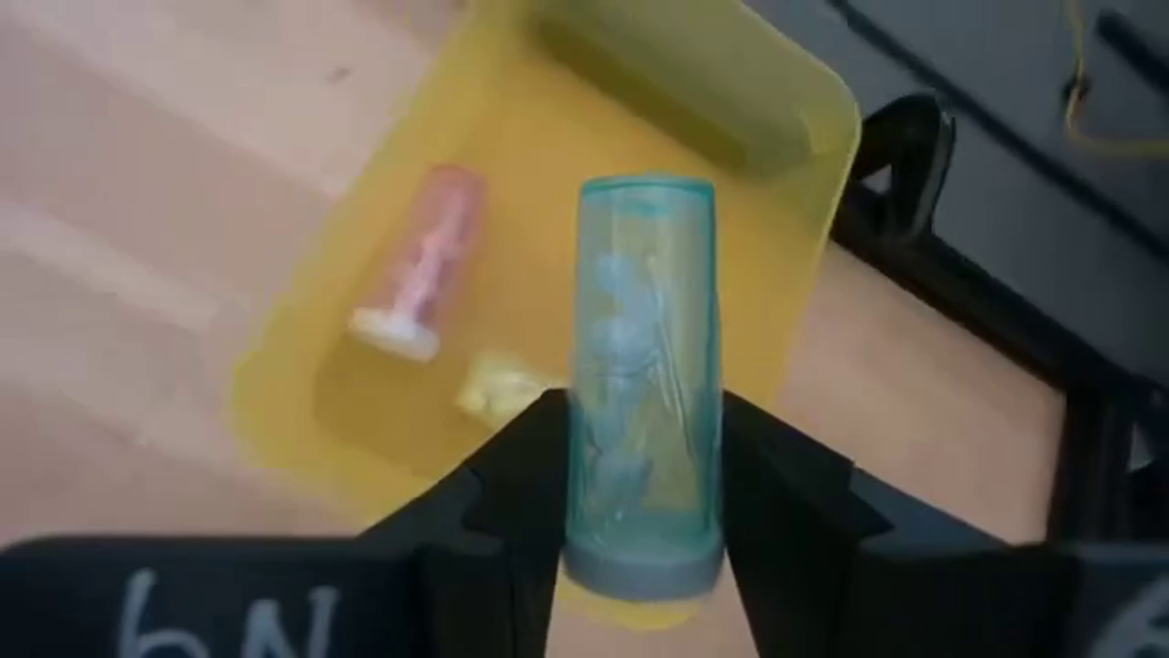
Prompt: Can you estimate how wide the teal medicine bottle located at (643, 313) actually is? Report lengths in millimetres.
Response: 23 mm

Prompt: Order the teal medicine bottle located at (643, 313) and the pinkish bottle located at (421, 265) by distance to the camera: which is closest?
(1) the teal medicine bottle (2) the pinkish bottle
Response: 1

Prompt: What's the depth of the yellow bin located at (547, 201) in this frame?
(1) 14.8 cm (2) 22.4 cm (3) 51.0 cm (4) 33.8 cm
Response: 2

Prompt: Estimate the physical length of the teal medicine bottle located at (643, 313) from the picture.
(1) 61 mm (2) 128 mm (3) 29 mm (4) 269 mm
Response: 1

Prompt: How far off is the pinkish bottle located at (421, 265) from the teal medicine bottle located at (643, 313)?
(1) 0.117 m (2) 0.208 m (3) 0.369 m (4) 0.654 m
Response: 1

